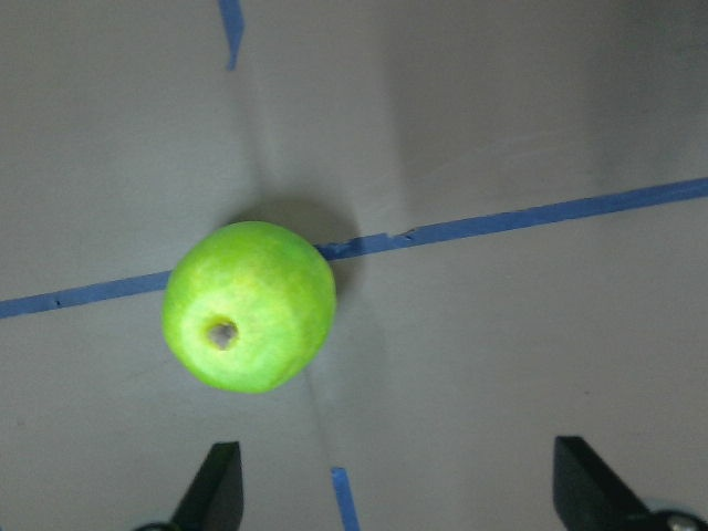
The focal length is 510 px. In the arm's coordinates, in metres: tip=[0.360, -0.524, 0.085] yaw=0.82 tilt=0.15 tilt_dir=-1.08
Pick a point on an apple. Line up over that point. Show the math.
Apple: pixel (249, 306)
Going straight down, the gripper lands at: (391, 336)
Gap right in the image ≈ -0.055 m
Gap up in the image ≈ 0.033 m
Image right, in the arm's axes = (cos(yaw), sin(yaw)) = (cos(0.82), sin(0.82)) = (0.682, 0.731)
Image up, in the arm's axes = (-sin(yaw), cos(yaw)) = (-0.731, 0.682)
Move = gap right · image right + gap up · image up = -0.055 · (0.682, 0.731) + 0.033 · (-0.731, 0.682) = (-0.062, -0.018) m
New position = tip + move = (0.360, -0.524) + (-0.062, -0.018) = (0.298, -0.542) m
Length of the move = √((-0.062)² + (-0.018)²) = 0.065 m
Lined up before the move (within 0.02 m)? 0.065 ≥ 0.02, so no
